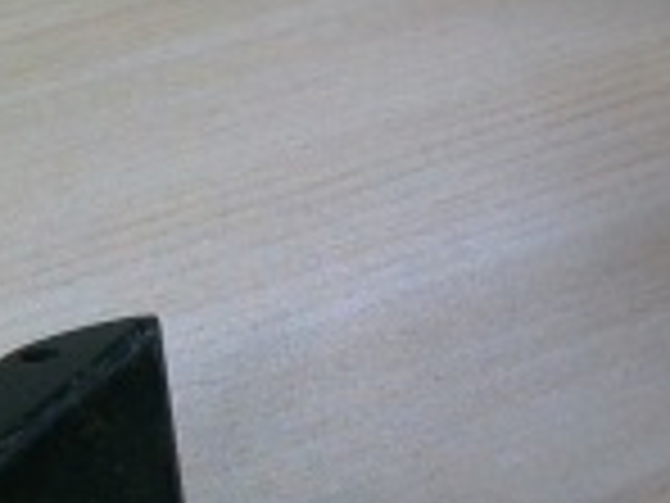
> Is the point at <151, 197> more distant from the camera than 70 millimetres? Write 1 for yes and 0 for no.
1
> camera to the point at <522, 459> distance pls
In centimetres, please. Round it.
11 centimetres
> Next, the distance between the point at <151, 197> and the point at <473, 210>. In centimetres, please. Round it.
4 centimetres
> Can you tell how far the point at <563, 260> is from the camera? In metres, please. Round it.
0.12 metres
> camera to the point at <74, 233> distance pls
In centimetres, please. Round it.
13 centimetres
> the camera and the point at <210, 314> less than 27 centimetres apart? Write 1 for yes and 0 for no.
1
